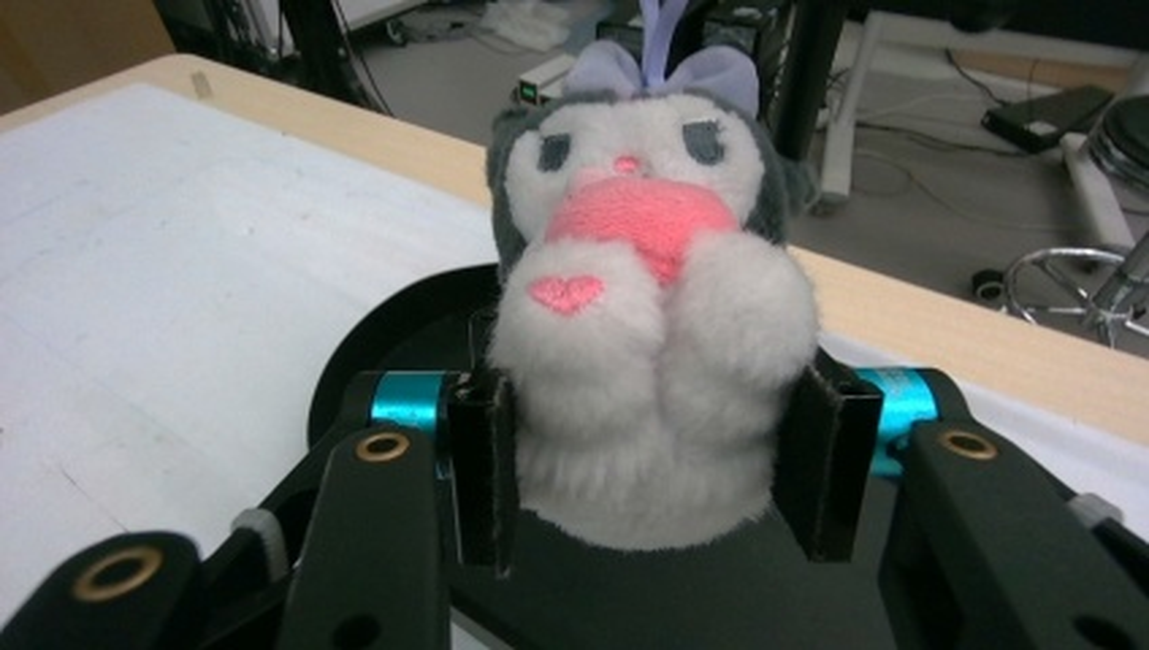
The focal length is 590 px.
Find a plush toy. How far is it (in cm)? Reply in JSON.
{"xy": [657, 337], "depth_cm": 7.6}
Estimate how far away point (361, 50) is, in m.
2.218
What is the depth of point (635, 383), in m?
0.076
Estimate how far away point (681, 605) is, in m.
0.203
